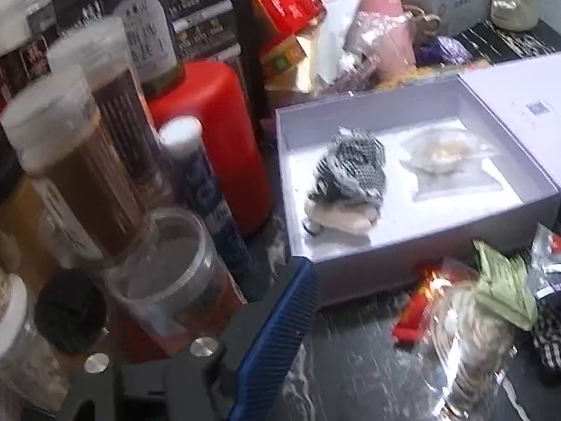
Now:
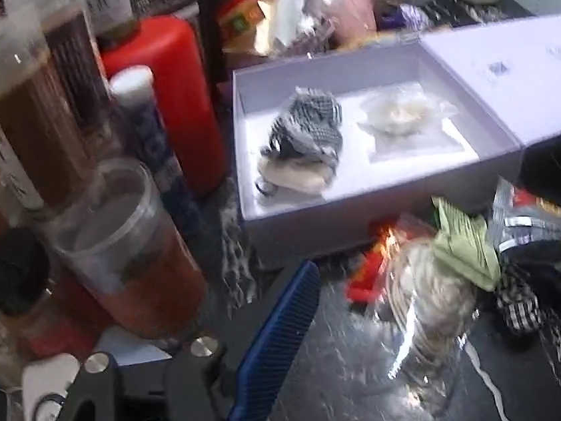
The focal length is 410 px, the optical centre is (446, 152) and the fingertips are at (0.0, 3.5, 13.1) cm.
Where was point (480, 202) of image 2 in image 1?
[518, 241]
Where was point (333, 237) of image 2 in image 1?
[379, 278]
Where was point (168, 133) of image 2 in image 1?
[217, 178]
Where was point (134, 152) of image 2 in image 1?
[186, 200]
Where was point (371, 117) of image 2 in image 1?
[413, 157]
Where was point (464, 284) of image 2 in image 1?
[503, 325]
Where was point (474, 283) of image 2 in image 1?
[513, 323]
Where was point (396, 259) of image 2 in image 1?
[440, 302]
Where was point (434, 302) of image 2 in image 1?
[475, 342]
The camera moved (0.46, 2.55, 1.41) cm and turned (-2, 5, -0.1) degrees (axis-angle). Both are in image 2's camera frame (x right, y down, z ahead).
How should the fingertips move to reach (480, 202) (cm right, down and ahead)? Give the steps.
Match in image 1: (518, 241)
Lens distortion: too large to triangulate
Depth by eye ≈ 34.9 cm
Right of the camera = (x - centre x) × depth / focal length = (480 - 446) × 34.9 / 410 = 2.9 cm
Down from the camera = (y - centre y) × depth / focal length = (202 - 152) × 34.9 / 410 = 4.3 cm
From the fingertips = (right, down, depth) - fingertips = (2.9, 4.3, 34.9) - (0.0, 3.5, 13.1) = (2.9, 0.8, 21.8) cm
Would the fingertips close on that exact spot? no
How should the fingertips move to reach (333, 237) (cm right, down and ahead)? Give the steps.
Match in image 1: (379, 278)
Lens distortion: too large to triangulate
Depth by eye ≈ 29.6 cm
Right of the camera ≈ -8.5 cm
Down from the camera ≈ 6.4 cm
From the fingertips = (right, down, depth) - fingertips = (-8.5, 6.4, 29.6) - (0.0, 3.5, 13.1) = (-8.5, 2.9, 16.5) cm
Would the fingertips close on that exact spot? no
